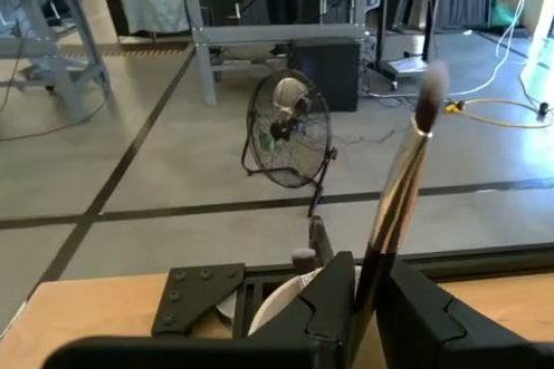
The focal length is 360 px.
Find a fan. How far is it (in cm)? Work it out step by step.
Location: (288, 138)
Opposite edges: (273, 181), (310, 81)
Apparent size = sqrt((310 - 273)^2 + (181 - 81)^2) = 107 px
Physical size ≈ 52.4 cm
Depth = focal length * physical size / apparent size = 360 * 52.4 / 107 = 176.3 cm
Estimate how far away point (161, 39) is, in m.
4.257
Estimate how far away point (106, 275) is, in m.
1.408
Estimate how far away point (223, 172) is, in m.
2.010
